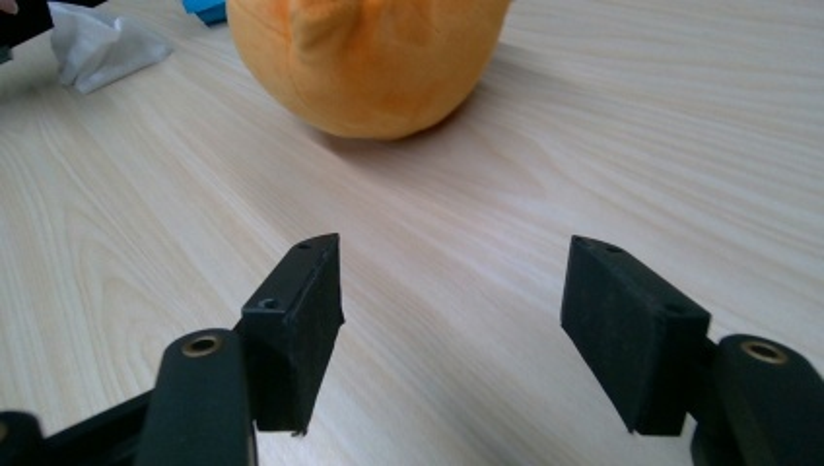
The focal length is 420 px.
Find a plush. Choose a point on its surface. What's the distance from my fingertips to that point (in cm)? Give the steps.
Where the fingertips would meet: pixel (444, 265), depth ≈ 11.2 cm
Plush: pixel (370, 59), depth ≈ 17.0 cm
Forward = object depth - fingertip depth = 17.0 - 11.2 = 5.8 cm
Right of the fingertips ≈ -2.5 cm
Down from the fingertips ≈ -7.9 cm
Straight-line distance = √(forward² + right² + down²) = √(5.8² + (-2.5)² + (-7.9)²) = 10.1 cm
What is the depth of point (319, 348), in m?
0.085
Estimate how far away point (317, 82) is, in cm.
17.6
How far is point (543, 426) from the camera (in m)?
0.136
